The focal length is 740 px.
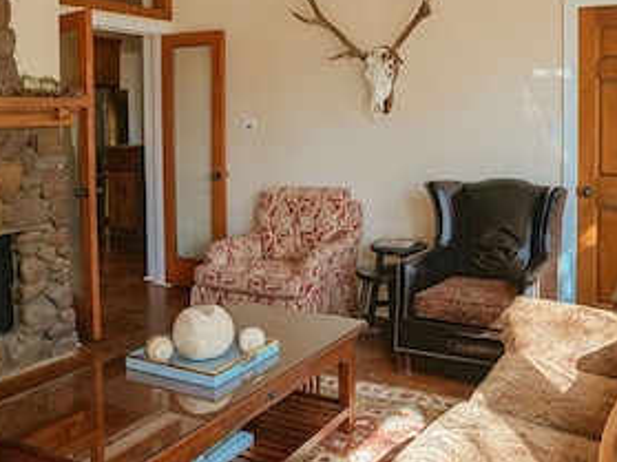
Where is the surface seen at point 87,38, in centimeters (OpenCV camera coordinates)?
(-131, -115, 434)

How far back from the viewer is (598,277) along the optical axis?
4.40m

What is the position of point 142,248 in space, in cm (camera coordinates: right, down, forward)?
(-170, 17, 768)

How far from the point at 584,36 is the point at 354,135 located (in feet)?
5.31

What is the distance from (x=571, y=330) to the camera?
2.60m

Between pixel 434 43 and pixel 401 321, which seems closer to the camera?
pixel 401 321

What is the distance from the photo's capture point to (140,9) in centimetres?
551

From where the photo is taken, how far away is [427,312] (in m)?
3.89

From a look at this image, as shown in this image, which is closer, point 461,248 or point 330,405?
point 330,405

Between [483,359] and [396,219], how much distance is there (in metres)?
1.45

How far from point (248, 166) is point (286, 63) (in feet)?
2.75

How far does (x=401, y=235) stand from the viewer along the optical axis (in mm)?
4972

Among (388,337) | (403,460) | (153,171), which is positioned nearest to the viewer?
(403,460)

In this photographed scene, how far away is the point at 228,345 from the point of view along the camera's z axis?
2.58 m

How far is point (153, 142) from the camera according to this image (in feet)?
19.7

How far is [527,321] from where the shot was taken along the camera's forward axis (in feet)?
8.83

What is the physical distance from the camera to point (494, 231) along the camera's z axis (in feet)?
14.0

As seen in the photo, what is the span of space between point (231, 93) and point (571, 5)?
254cm

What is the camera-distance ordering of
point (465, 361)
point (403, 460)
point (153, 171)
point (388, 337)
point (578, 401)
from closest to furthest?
point (403, 460) < point (578, 401) < point (465, 361) < point (388, 337) < point (153, 171)

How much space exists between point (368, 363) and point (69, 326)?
173 cm

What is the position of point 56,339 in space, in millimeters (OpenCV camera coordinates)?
(-1431, 606, 4284)

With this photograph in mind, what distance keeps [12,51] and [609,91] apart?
11.0 ft
